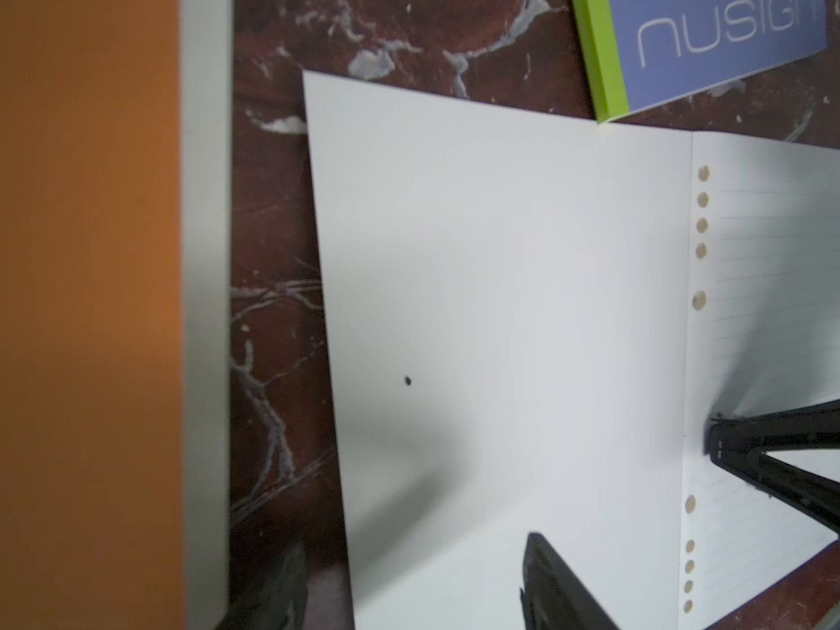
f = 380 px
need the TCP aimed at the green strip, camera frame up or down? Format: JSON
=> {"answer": "up"}
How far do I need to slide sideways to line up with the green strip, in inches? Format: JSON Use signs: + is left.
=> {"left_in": -2.4}
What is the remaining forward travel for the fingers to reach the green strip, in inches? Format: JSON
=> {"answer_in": 3.5}
